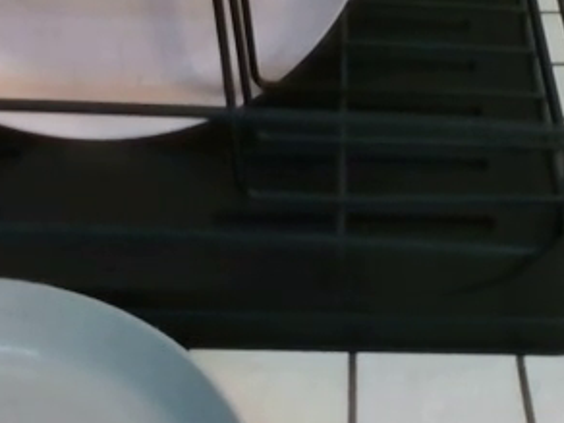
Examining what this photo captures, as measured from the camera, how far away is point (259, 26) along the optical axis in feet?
1.136

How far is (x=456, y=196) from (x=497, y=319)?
43mm

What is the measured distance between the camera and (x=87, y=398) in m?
0.279

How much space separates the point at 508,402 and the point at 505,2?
0.568ft

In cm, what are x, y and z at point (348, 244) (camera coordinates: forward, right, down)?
(29.8, 1.7, 0.8)

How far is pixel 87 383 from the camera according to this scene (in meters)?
0.282

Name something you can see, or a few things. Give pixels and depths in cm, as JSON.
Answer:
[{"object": "rack", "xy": [402, 230], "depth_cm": 31.2}]

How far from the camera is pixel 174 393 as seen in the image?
0.893 feet

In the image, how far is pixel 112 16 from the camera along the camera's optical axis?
358 millimetres

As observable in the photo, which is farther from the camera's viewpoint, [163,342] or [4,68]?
[4,68]

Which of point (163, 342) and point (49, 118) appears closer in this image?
point (163, 342)

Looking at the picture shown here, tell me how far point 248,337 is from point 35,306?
0.052m

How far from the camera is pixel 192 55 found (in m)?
0.360

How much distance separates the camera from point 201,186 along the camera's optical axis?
0.329 metres

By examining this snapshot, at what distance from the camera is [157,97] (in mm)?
358

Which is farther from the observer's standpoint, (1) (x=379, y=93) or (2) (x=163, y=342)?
(1) (x=379, y=93)

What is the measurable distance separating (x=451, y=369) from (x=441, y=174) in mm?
66

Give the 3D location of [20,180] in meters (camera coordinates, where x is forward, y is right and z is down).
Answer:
(0.331, -0.073, -0.009)
